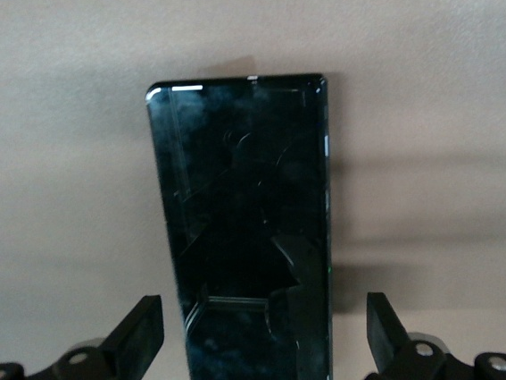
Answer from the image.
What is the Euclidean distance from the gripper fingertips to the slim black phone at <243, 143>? Roughly 82 mm.
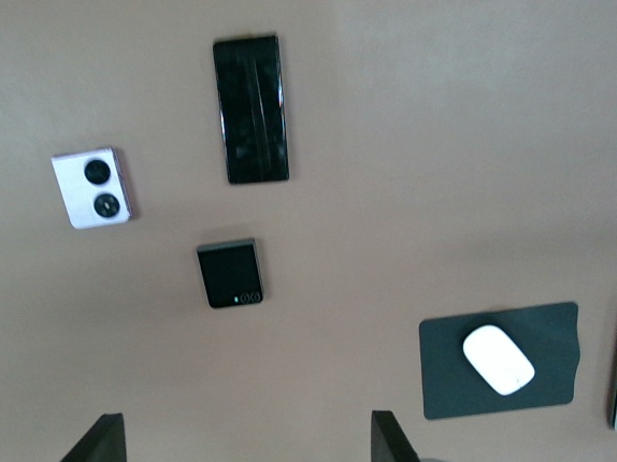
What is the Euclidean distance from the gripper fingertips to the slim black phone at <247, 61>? Roughly 396 mm.
